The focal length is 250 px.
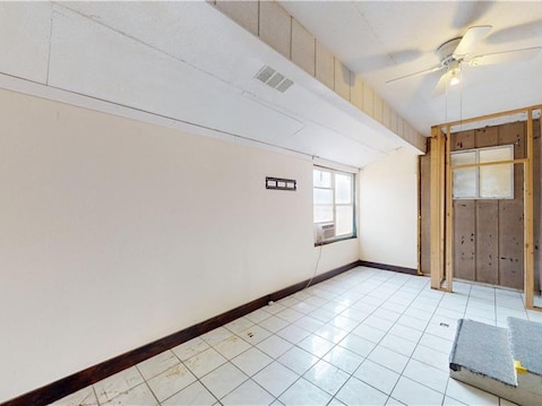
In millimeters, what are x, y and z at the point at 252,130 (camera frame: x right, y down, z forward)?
(-212, -874, 3052)

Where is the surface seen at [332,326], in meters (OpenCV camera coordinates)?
(0.71, 1.41, 2.86)

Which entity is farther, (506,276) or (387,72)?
(506,276)

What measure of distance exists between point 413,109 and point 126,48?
131 inches

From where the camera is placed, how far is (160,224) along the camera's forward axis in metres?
2.47

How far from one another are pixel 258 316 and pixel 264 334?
0.44 meters

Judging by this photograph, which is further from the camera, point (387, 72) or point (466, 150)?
point (466, 150)

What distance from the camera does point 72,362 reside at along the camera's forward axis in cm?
195

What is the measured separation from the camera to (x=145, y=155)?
2366 mm

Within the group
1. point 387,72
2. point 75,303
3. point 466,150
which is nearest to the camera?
point 75,303

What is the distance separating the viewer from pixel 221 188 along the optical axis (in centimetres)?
298

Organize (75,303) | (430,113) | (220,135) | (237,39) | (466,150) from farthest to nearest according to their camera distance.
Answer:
(466,150) → (430,113) → (220,135) → (75,303) → (237,39)

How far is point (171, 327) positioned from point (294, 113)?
264 cm

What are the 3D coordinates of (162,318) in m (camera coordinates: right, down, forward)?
(-1.04, 1.12, 2.46)

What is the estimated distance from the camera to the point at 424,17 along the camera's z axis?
172 centimetres

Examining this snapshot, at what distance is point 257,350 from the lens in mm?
2423

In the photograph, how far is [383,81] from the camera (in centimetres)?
263

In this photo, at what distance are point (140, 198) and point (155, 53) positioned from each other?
121 cm

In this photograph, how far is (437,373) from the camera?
2.04m

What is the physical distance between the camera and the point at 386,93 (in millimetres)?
2893

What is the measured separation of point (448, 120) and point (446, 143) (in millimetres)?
401

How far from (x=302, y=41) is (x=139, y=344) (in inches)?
114
